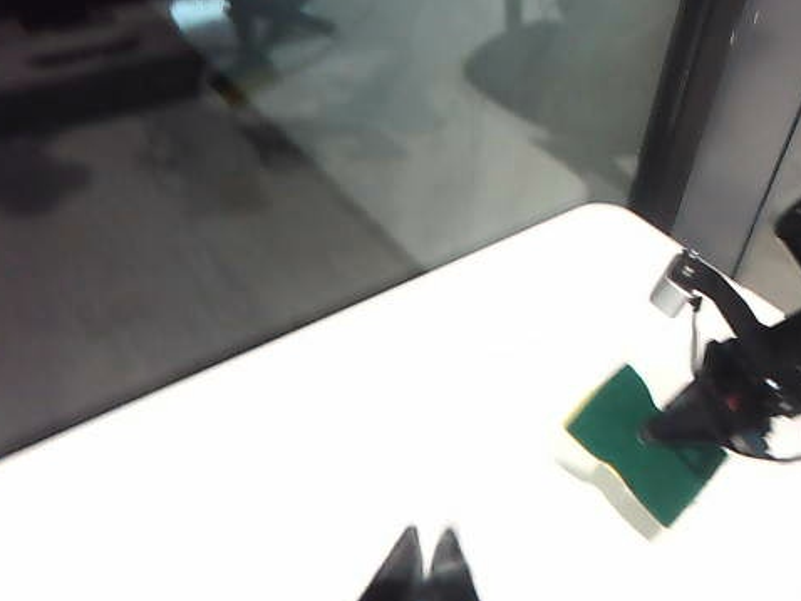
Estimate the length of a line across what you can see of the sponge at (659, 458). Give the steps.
Actual size ≈ 10.7 cm
Edge pixels: (590, 395), (698, 493)
Size in pixels = √((698 - 590)² + (493 - 395)²) = 146 px
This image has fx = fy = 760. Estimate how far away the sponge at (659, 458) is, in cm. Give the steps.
Depth = focal length × actual size / size in pixels = 760 × 10.7 / 146 = 55.7 cm
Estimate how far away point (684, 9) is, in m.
0.884
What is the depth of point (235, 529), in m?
0.555
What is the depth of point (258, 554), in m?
0.543
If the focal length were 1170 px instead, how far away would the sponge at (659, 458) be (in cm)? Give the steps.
Depth = focal length × actual size / size in pixels = 1170 × 10.7 / 146 = 85.7 cm
